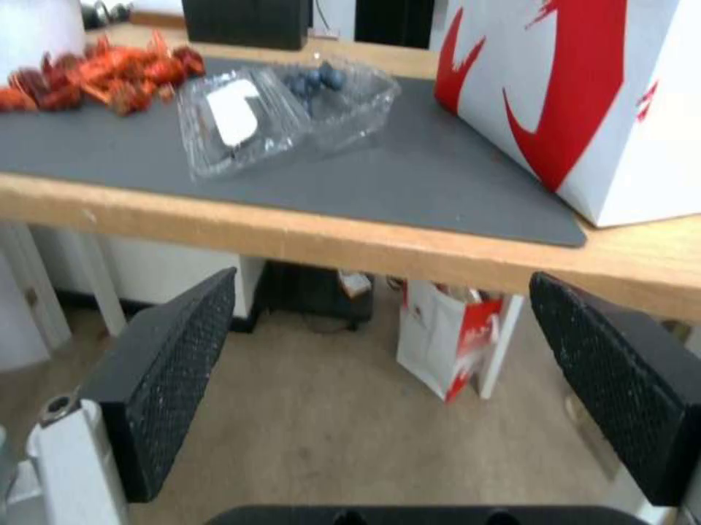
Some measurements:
* **nearest pick (the point at column 382, row 332, the point at column 418, row 305):** the point at column 418, row 305
* **estimated depth of the point at column 258, row 65:** 0.598 metres
* **the point at column 658, row 460 depth from viewpoint:** 0.070 metres
* **camera range to the point at column 456, row 27:** 0.427 metres
* **further back: the point at column 177, row 383 or the point at column 541, row 448:** the point at column 541, row 448
* **point-to-point distance the point at column 541, row 448–the point at column 658, row 460:** 1.171 metres
* **estimated 3D distance, the point at column 177, row 383 to the point at column 456, row 27:** 0.453 metres
